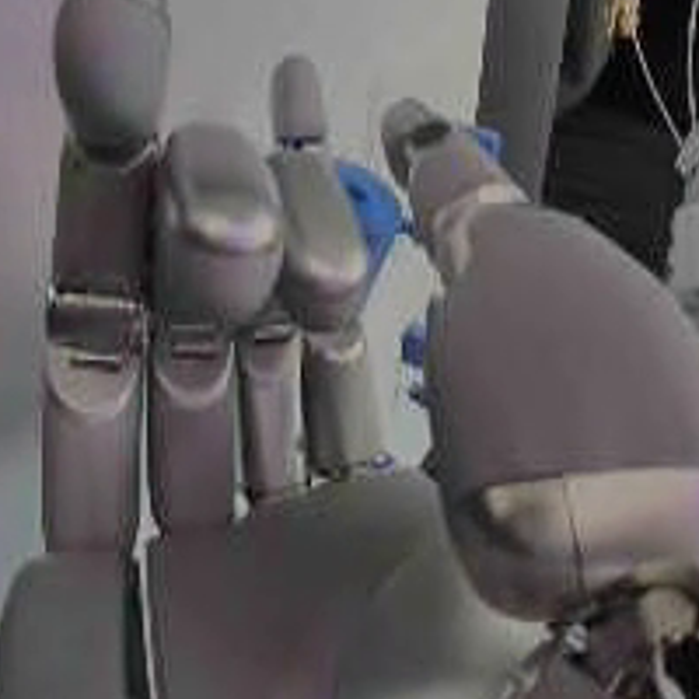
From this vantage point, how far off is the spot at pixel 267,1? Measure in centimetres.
~13.8 cm
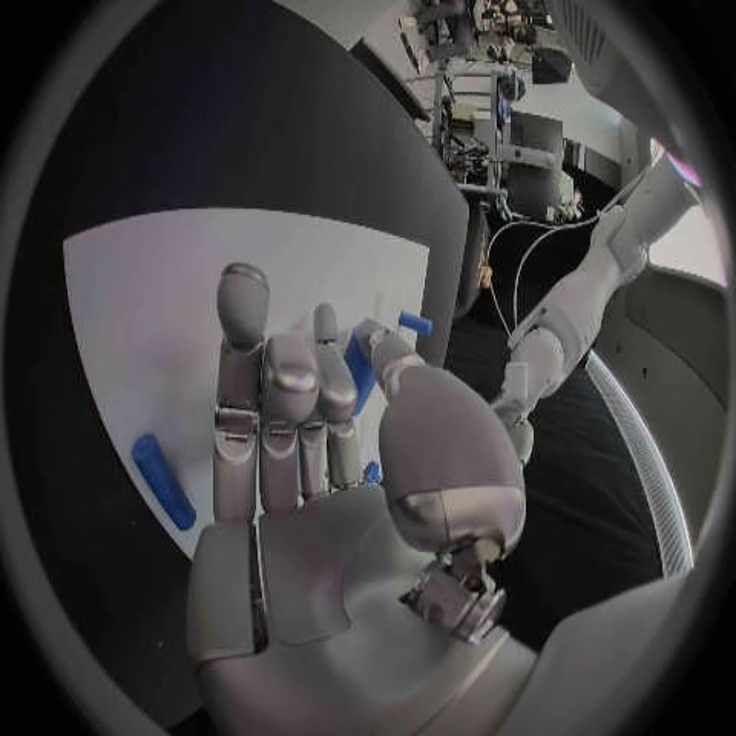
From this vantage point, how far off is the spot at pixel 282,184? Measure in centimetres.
~10.2 cm
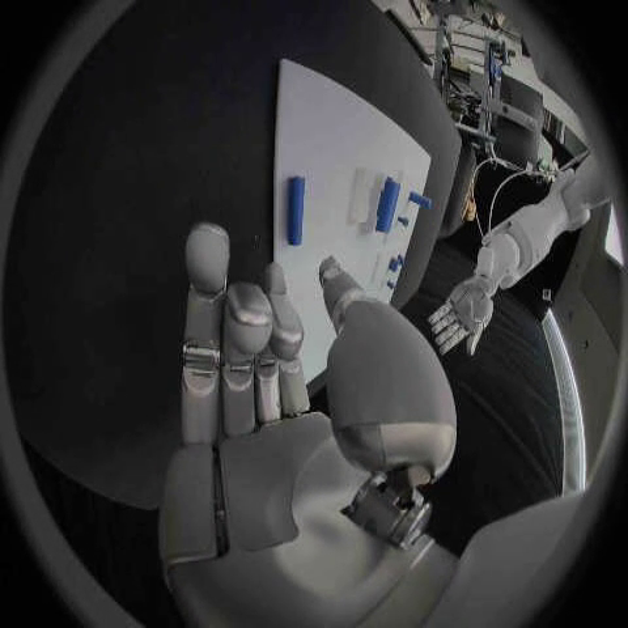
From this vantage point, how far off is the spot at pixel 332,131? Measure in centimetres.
~14.0 cm
